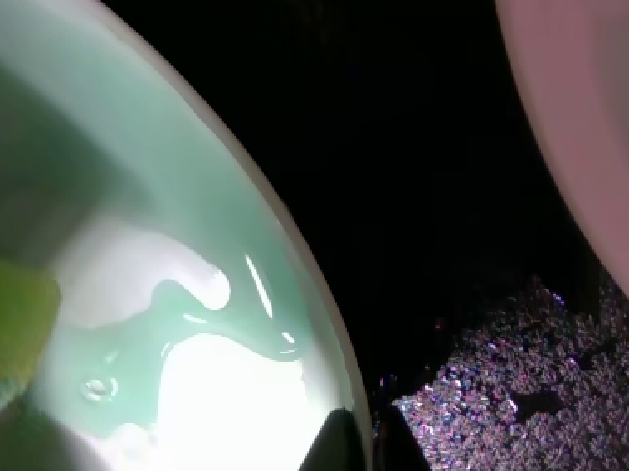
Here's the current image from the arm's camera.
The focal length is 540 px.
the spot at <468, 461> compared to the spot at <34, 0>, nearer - The spot at <34, 0>
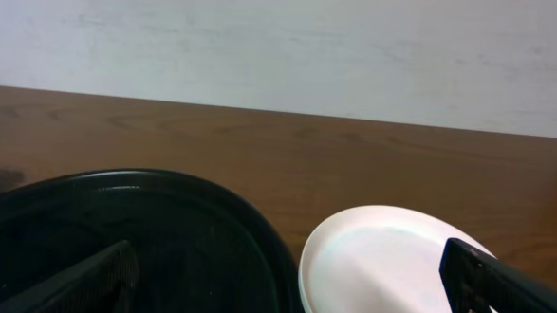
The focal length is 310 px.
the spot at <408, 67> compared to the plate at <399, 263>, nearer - The plate at <399, 263>
